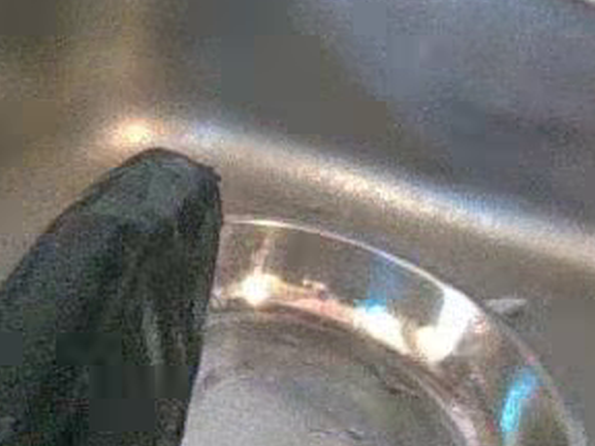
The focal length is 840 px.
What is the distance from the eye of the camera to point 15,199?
1.267ft

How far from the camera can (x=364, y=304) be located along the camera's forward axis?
1.187 ft

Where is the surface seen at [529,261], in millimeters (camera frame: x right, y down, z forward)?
(117, 19, 414)

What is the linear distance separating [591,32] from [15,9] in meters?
0.251

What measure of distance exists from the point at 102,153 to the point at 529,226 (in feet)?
0.713

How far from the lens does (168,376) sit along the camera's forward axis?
0.083 m

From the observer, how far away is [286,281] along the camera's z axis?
14.48 inches

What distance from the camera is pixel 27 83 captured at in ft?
1.248

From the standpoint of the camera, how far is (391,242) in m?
0.420

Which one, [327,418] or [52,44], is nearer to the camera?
[327,418]

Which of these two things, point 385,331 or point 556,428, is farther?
point 385,331

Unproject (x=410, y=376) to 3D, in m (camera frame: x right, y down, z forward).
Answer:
(0.047, 0.063, 0.348)

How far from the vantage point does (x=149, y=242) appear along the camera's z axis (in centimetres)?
7.7

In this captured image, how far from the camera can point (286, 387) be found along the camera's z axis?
34.8cm

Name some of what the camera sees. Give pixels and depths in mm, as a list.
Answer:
- small steel bowl (356, 424): 336 mm

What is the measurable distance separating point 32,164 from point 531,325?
0.803 feet

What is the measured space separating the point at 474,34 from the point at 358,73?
0.205ft
